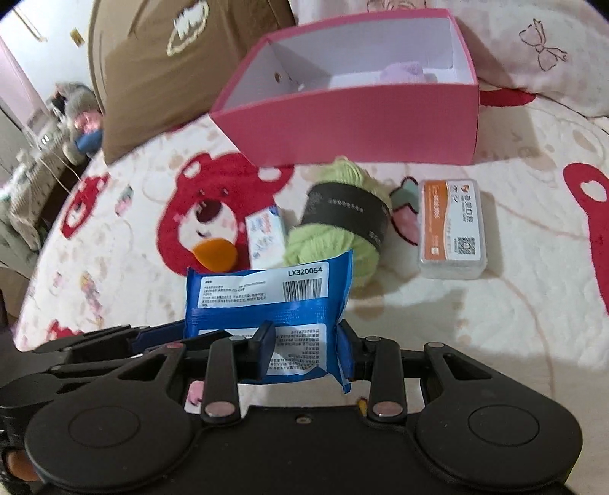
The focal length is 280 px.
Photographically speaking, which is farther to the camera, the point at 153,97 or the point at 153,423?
the point at 153,97

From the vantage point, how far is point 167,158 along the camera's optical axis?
1.661 ft

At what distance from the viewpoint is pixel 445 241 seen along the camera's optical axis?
0.208 meters

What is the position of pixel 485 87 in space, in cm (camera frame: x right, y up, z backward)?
(25.2, 24.2, -27.5)

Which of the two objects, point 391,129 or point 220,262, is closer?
point 391,129

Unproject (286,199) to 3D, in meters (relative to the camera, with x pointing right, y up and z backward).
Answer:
(-0.019, 0.076, -0.333)

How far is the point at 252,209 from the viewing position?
34.8 centimetres

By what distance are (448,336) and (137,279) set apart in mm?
413

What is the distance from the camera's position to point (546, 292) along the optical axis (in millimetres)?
175

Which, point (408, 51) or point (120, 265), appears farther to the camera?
point (120, 265)

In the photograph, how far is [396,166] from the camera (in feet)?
0.953

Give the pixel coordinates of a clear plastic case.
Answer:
(450, 229)

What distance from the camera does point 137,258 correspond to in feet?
1.339

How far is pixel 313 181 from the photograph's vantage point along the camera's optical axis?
12.96 inches

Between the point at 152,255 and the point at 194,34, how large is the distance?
42.9 cm

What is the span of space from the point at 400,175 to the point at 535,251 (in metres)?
0.162

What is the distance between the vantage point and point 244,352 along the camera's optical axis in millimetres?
97

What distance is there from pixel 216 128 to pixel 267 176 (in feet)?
0.653
